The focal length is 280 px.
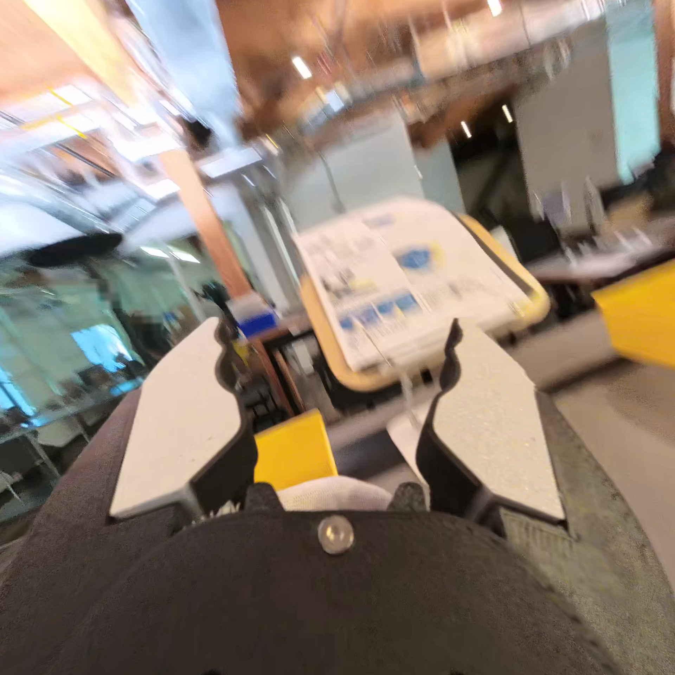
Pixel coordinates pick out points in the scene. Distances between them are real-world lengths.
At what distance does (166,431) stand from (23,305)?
622.0cm

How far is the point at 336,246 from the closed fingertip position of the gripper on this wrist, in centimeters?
42.6

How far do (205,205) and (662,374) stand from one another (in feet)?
9.093

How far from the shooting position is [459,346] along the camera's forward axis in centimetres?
10.2

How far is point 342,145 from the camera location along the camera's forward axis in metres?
4.206

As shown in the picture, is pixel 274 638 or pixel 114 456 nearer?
pixel 274 638

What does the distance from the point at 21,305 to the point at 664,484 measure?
20.990 feet

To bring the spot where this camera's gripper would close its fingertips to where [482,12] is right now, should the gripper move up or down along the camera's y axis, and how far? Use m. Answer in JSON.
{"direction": "up", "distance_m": 3.533}

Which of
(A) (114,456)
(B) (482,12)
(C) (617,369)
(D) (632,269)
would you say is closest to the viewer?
(A) (114,456)

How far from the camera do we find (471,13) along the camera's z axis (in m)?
3.060

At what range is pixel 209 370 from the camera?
9.1 centimetres

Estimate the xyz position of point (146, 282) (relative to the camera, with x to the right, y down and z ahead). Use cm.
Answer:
(-260.9, -75.7, 387.4)

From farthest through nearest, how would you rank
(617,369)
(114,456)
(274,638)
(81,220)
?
(81,220), (617,369), (114,456), (274,638)

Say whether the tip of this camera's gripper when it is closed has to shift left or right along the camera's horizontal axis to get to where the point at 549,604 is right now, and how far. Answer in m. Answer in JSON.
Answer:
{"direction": "right", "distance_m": 0.031}

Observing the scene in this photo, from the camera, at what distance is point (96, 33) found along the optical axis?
146.8 cm

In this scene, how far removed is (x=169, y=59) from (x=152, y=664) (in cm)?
215.2

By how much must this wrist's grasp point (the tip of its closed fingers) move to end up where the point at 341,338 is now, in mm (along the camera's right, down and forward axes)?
(6, 11, 285)

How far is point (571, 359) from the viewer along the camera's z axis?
1.764 feet

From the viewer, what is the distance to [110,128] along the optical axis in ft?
6.397

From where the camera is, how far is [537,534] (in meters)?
0.052

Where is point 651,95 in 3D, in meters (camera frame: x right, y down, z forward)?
(5.282, -4.064, 4.762)

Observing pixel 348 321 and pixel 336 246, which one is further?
pixel 336 246

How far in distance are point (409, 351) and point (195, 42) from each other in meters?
1.933

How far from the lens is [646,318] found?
16.81 inches

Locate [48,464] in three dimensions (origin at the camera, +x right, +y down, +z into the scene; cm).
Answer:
(-362.0, 159.3, 354.9)

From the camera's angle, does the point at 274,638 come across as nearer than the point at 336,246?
Yes

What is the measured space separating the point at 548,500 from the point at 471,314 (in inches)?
15.51
